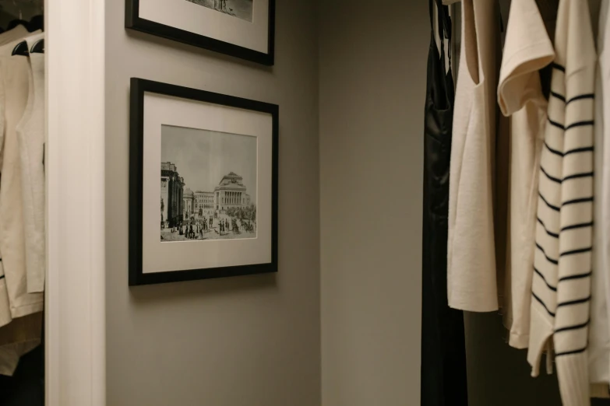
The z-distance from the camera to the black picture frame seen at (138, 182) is 1.8 meters.
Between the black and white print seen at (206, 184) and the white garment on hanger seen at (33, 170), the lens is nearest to the white garment on hanger.
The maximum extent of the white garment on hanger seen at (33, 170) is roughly 0.5 meters.
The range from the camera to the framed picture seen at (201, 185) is 1.9 meters.
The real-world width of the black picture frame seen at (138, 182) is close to 0.4 meters.
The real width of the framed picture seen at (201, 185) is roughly 0.4 meters.
